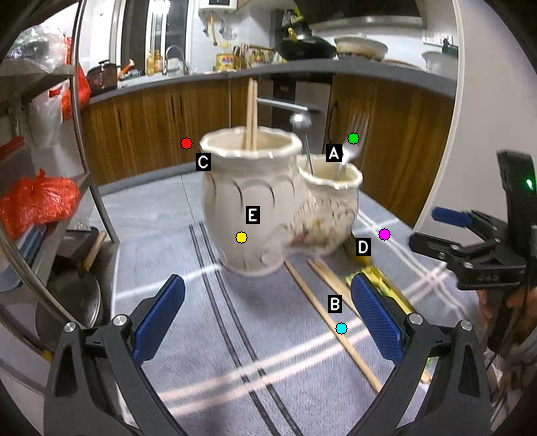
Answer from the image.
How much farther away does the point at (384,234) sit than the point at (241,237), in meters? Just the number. 0.110
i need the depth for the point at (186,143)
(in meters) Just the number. 1.430
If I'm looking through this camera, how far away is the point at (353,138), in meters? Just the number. 0.227
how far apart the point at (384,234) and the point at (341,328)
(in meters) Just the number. 0.177
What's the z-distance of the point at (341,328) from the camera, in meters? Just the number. 0.166
